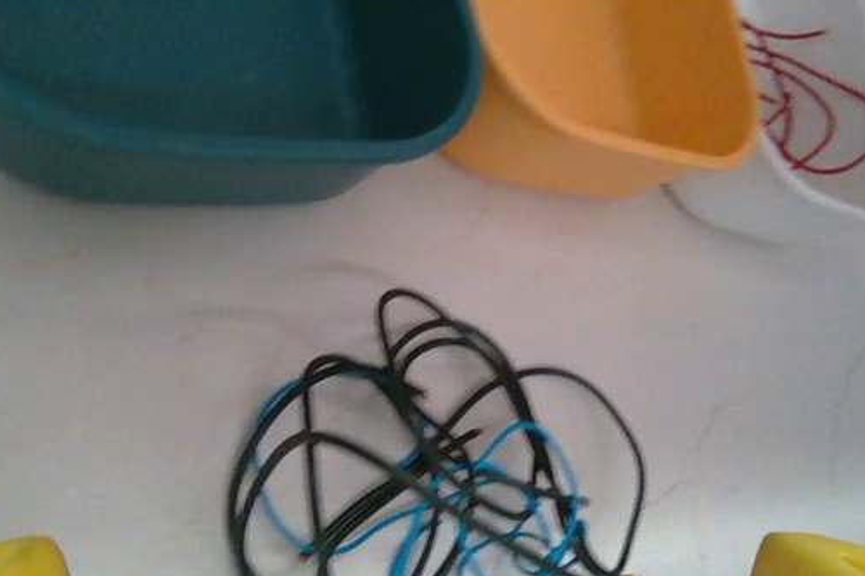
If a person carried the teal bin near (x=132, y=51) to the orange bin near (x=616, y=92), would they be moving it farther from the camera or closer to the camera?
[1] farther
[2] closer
1
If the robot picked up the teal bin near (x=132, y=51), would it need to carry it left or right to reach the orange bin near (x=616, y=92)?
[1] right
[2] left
1
